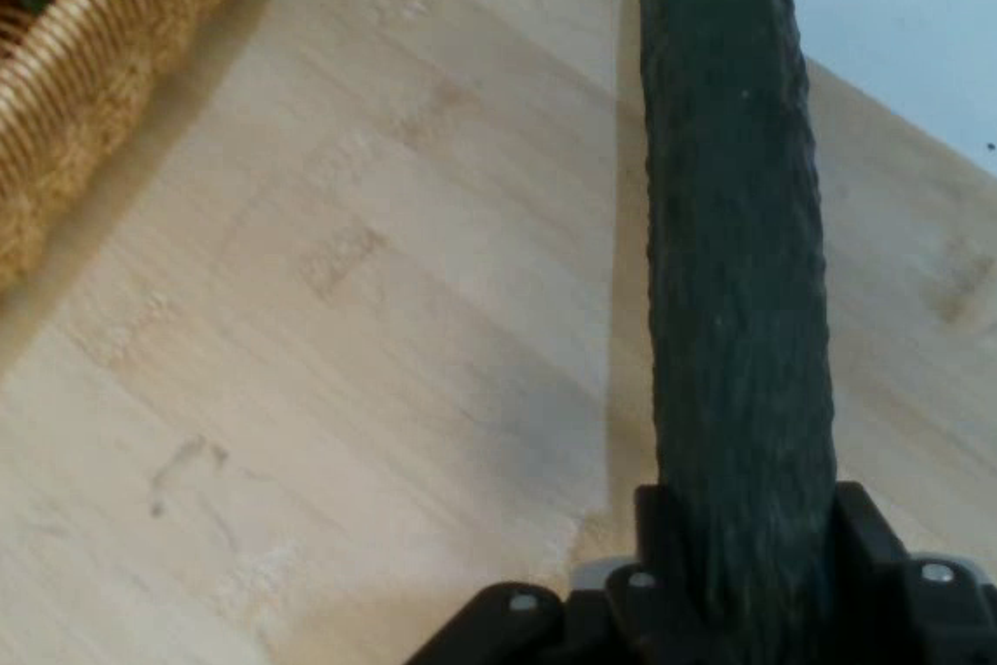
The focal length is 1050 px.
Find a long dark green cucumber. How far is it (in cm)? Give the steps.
Location: (740, 296)
Edge pixels: (651, 331), (826, 320)
Apparent size = √((826 − 651)² + (331 − 320)²) = 175 px
True size ≈ 2.9 cm
Depth = focal length × true size / apparent size = 1050 × 2.9 / 175 = 17.4 cm
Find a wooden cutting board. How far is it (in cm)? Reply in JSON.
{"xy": [315, 401], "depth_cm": 25.2}
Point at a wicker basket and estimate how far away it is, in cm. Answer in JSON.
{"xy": [89, 70], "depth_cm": 23.0}
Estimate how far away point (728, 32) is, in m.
0.187
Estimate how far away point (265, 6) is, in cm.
28.5
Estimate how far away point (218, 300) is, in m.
0.262
